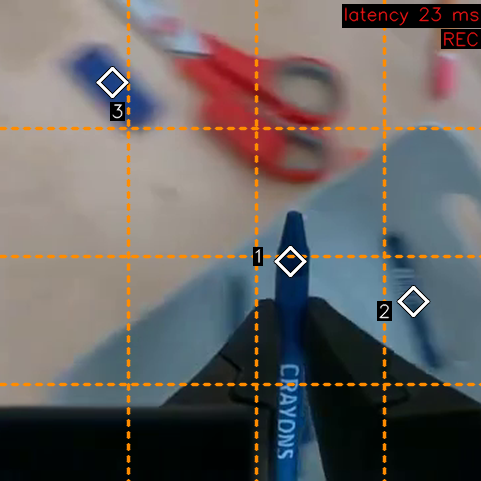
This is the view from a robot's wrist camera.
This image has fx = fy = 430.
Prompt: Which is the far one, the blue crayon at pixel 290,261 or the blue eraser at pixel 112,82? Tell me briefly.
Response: The blue eraser lies farther out.

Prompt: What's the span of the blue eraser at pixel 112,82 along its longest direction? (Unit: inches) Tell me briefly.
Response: I'd guess 2.1 inches.

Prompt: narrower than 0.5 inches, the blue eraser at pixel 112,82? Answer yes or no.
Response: no

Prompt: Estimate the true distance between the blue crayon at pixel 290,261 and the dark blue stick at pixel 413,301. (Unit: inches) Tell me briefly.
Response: About 7.5 inches, straight-line.

